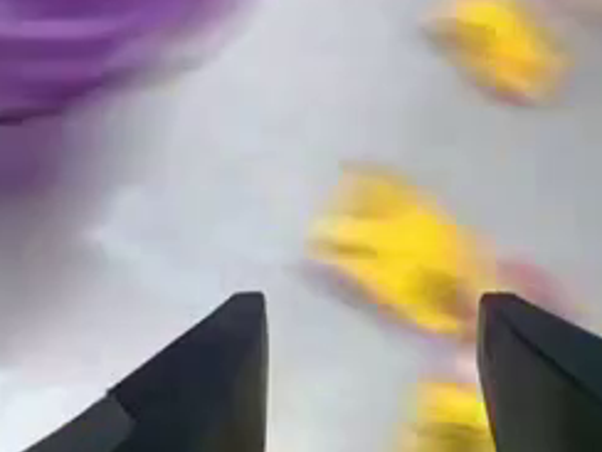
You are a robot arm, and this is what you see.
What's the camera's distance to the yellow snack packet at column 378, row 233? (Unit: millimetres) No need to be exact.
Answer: 392 mm
